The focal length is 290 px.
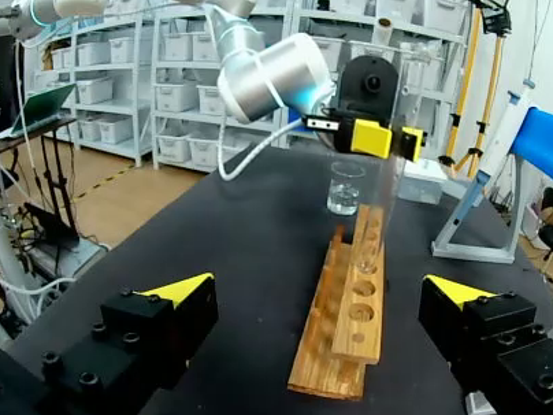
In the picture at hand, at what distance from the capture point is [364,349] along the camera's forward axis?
184mm

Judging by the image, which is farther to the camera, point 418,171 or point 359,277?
point 418,171

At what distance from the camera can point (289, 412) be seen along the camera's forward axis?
0.693 ft

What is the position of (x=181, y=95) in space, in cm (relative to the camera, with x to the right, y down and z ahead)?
(-79.6, -87.7, 212.7)

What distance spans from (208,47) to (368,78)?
2.03 metres

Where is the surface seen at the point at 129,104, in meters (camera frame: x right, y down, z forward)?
(-1.539, -0.983, 2.544)

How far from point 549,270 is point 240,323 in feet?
7.51

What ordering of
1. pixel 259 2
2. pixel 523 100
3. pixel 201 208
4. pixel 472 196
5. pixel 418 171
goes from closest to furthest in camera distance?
pixel 523 100
pixel 472 196
pixel 201 208
pixel 418 171
pixel 259 2

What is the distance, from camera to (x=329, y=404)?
0.714ft

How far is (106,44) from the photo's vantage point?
234.4cm

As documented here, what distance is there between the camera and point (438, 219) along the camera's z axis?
0.52 meters

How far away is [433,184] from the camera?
55.9 centimetres

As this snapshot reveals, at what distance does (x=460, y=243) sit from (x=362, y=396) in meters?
0.36

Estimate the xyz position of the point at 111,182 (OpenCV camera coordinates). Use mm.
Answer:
(-1453, -175, 2228)

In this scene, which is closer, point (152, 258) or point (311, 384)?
point (311, 384)

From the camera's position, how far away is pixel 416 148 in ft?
0.65

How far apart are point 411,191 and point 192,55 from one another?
83.27 inches

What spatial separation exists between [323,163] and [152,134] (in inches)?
81.67

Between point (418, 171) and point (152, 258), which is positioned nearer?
point (152, 258)

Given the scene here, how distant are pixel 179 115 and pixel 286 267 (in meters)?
2.12

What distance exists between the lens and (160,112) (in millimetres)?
2230

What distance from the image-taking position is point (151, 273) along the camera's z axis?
36.2 centimetres

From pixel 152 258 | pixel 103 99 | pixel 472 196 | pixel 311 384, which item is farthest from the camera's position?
pixel 103 99
